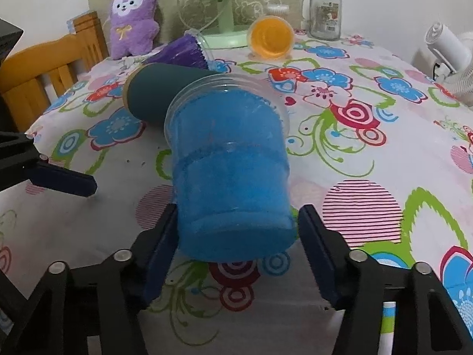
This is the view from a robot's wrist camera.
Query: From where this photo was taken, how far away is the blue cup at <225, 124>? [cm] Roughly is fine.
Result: About 11 centimetres from the camera.
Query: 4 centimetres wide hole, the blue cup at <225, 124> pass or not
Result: no
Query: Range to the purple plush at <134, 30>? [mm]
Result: It's 470 millimetres away.
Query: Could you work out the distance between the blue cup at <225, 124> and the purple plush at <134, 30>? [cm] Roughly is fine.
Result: Best guess: 51 centimetres.
